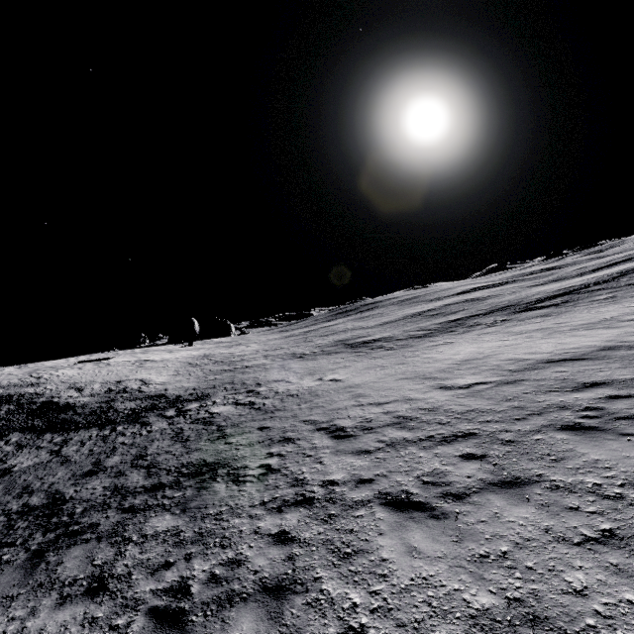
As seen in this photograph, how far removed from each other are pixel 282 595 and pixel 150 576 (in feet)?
9.77

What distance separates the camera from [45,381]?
34.3m

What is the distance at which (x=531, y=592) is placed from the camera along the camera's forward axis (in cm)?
359

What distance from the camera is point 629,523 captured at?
13.5 feet

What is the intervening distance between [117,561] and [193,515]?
1.58 m

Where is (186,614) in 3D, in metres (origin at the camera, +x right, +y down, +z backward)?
(-1.93, 4.41, -4.70)

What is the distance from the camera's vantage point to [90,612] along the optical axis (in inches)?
210

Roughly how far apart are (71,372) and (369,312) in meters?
56.8

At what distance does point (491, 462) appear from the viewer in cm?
628

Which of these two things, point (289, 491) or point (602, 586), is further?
point (289, 491)

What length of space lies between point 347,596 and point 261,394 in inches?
593

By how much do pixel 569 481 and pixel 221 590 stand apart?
229 inches

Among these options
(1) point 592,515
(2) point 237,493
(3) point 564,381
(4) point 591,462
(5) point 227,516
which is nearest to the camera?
(1) point 592,515

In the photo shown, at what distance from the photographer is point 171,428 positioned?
16.3m

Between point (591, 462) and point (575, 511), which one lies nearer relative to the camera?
point (575, 511)

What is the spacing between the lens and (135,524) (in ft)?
26.1

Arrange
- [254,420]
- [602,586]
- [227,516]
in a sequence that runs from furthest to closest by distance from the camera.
1. [254,420]
2. [227,516]
3. [602,586]

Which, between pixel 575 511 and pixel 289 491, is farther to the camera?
pixel 289 491

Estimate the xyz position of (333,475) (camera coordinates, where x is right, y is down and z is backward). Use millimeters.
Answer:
(387, 3738, -7500)

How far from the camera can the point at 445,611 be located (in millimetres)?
3646

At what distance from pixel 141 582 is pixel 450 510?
5.61 m

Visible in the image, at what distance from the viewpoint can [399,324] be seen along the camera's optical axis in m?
36.6

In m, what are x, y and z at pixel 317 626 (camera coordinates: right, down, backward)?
(0.01, 3.83, -3.92)
